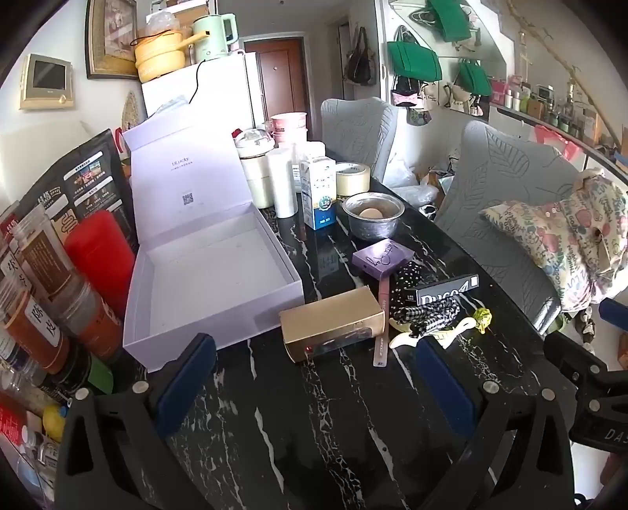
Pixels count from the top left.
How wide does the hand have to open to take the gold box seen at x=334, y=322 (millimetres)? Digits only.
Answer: 54
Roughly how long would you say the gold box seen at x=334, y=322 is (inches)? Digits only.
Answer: 3.9
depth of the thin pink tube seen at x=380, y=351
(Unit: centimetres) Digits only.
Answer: 23.0
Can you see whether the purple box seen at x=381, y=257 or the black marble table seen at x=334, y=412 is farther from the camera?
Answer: purple box
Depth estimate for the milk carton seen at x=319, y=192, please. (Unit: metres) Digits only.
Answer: 0.381
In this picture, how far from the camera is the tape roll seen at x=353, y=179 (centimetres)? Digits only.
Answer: 49.4
